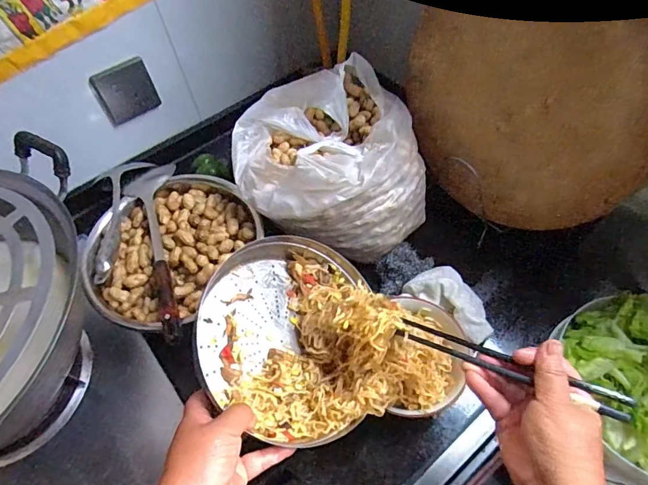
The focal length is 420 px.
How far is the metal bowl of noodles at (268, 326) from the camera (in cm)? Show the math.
Endpoints: (283, 235), (283, 447)
Actual size ≈ 22.7 cm
Size in the image = 447 - 235 = 212 px
Distance = focal length · actual size / size in the image = 420 · 22.7 / 212 = 45.0 cm
